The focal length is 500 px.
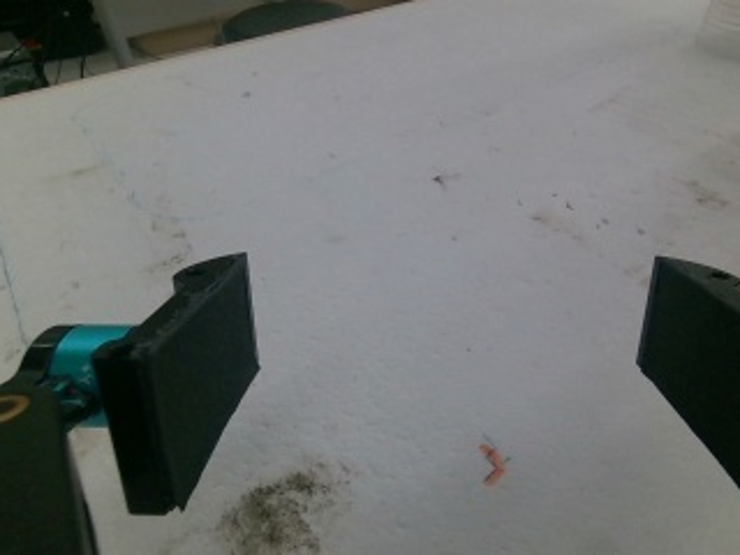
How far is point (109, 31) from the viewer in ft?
4.971

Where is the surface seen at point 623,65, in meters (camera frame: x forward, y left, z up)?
(0.328, -0.172, 0.144)

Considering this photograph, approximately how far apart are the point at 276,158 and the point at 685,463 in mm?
212

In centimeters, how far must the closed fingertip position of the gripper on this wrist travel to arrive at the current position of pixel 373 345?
5.1

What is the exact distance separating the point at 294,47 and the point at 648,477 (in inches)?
14.50

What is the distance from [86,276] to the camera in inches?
7.64

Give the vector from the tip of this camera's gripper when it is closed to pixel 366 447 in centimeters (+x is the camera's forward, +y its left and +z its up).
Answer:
(2.1, 1.8, -3.7)

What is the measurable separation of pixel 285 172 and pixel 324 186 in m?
0.024

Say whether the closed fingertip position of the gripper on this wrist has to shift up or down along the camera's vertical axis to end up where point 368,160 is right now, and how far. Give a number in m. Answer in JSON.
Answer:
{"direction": "up", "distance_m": 0.065}

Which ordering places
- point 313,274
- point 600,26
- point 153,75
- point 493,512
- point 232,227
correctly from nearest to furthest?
point 493,512, point 313,274, point 232,227, point 153,75, point 600,26

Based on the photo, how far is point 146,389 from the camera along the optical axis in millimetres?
67

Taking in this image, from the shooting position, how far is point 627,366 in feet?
0.481

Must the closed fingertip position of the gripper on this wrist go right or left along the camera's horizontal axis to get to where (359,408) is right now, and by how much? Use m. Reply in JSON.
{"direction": "left", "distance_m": 0.020}

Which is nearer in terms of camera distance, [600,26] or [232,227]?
[232,227]

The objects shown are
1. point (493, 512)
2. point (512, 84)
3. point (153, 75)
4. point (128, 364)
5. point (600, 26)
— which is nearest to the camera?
point (128, 364)

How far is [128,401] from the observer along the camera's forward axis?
68 millimetres

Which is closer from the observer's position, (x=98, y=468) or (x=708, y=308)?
(x=708, y=308)

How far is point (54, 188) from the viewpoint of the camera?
24.5 centimetres

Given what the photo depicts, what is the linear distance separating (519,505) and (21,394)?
103mm

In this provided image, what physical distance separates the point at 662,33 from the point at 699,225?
265 millimetres

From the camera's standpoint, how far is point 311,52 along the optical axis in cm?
37.4

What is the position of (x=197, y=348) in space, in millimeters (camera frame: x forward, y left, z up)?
(80, 27, -11)

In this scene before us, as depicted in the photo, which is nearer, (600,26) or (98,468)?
(98,468)

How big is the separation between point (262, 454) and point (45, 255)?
0.441 feet

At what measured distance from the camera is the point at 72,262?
201 millimetres

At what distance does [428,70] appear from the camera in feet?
1.107

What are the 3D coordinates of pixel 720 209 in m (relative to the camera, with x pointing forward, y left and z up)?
(0.203, -0.149, 0.029)
